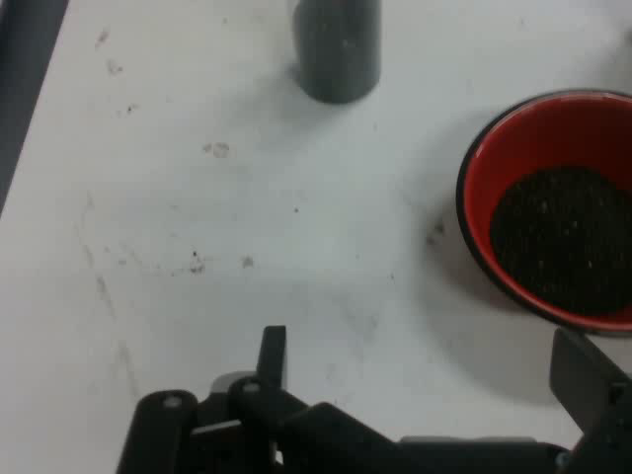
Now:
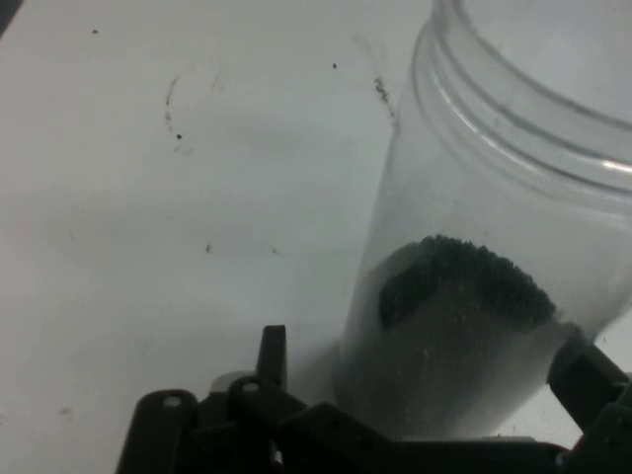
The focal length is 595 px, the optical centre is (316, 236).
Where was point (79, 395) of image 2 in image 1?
[172, 93]
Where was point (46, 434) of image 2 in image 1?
[161, 109]
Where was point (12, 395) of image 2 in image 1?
[141, 97]
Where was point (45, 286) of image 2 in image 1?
[146, 51]
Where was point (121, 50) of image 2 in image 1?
out of view
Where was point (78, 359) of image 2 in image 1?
[169, 79]
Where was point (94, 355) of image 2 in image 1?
[176, 76]
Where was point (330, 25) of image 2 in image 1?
out of view
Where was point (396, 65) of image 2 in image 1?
out of view
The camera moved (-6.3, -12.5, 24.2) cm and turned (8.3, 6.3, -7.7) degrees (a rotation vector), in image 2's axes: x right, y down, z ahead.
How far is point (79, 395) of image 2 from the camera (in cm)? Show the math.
Same point in image 1: (172, 93)
Lens distortion: small
With the camera's turn undone = (172, 93) rotated by (-8.3, -6.3, 7.7) degrees = (121, 156)
Disparity in y = 156 − 395 = -239 px
Pixels from centre = 156 − 236 = -80 px
Depth = (focal length × move down − pixels from centre × move ahead) ÷ disparity = (595 × (-12.5) − (-80) × 24.2) ÷ (-239) = (-7437.5 − (-1936)) ÷ (-239) = -5501.5 ÷ (-239) = 23.0 cm
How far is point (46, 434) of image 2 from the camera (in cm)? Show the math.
Same point in image 1: (161, 109)
Lens distortion: small
With the camera's turn undone = (161, 109) rotated by (-8.3, -6.3, 7.7) degrees = (106, 170)
Disparity in y = 170 − 434 = -264 px
Pixels from centre = 170 − 236 = -66 px
Depth = (focal length × move down − pixels from centre × move ahead) ÷ disparity = (595 × (-12.5) − (-66) × 24.2) ÷ (-264) = (-7437.5 − (-1597.2)) ÷ (-264) = -5840.3 ÷ (-264) = 22.1 cm
